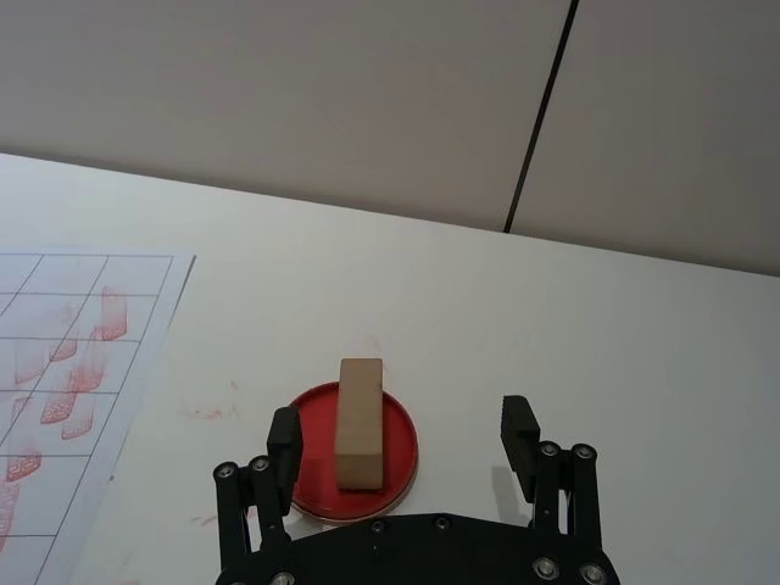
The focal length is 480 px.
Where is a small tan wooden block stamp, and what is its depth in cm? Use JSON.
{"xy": [360, 419], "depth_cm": 18.7}
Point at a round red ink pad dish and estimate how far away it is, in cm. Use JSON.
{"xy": [400, 457], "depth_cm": 20.4}
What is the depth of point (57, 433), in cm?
21.6
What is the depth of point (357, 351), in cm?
25.5
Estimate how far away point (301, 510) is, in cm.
18.8
